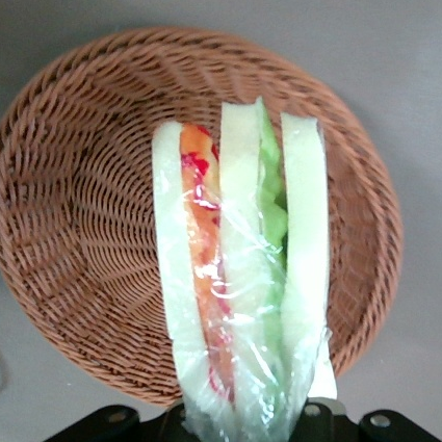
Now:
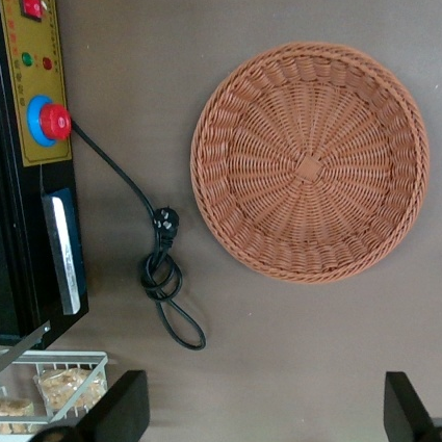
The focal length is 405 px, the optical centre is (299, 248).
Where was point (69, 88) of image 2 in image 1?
out of view
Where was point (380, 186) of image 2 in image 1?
hidden
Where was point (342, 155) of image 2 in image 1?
hidden
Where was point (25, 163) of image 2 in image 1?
out of view
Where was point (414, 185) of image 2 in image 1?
[349, 337]
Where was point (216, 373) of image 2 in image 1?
[3, 434]
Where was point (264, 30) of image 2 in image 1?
out of view
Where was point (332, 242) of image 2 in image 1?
hidden
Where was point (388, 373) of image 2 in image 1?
on the gripper
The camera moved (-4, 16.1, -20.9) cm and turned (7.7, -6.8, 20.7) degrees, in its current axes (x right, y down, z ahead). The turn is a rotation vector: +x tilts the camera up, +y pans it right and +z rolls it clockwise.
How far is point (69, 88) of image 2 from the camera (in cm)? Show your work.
In image 1: out of view, so can't triangulate
Estimated depth ≈ 52.4 cm
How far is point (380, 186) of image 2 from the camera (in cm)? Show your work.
In image 1: hidden, so can't triangulate
Estimated depth ≈ 53.9 cm
